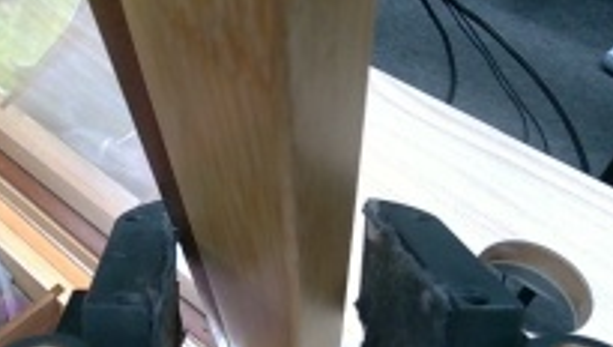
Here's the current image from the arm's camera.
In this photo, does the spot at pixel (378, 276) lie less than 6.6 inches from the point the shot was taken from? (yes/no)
Yes
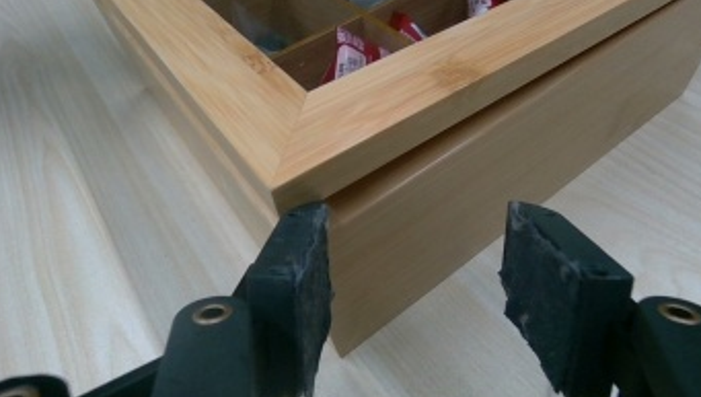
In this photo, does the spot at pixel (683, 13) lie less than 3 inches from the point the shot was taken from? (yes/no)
No
